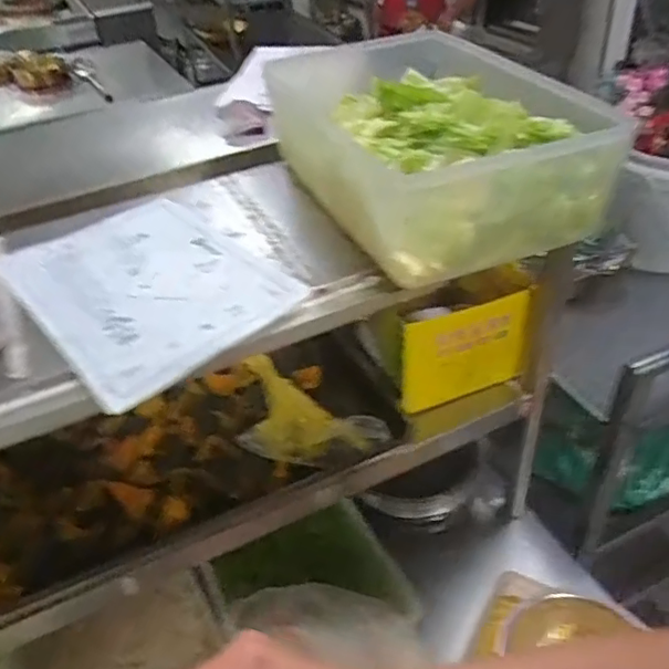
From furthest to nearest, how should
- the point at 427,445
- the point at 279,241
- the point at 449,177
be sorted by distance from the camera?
the point at 427,445, the point at 279,241, the point at 449,177

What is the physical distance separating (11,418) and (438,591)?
745mm

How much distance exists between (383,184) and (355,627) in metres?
0.579

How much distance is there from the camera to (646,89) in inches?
48.70

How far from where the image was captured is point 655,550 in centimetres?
139.3

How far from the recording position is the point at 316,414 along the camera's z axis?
0.820m

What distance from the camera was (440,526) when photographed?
1079mm

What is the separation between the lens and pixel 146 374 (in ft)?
1.763

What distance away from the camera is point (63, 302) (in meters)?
0.600

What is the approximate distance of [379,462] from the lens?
0.799 m

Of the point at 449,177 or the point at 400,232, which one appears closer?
the point at 449,177

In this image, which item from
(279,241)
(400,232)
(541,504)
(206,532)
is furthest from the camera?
(541,504)

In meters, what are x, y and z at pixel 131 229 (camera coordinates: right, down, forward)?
(-0.227, -0.117, 0.716)

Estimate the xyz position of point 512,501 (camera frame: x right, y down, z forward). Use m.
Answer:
(0.309, 0.290, 1.109)

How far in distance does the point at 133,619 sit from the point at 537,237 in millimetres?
785

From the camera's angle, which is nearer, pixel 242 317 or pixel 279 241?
pixel 242 317

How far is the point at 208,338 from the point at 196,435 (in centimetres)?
29.6

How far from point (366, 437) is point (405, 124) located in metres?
0.364

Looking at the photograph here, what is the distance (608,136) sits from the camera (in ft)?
1.847

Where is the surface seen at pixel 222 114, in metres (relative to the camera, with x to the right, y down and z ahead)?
(-0.168, -0.331, 0.965)

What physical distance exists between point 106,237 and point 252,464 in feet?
1.057

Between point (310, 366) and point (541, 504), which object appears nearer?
point (310, 366)

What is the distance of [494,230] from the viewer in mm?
594
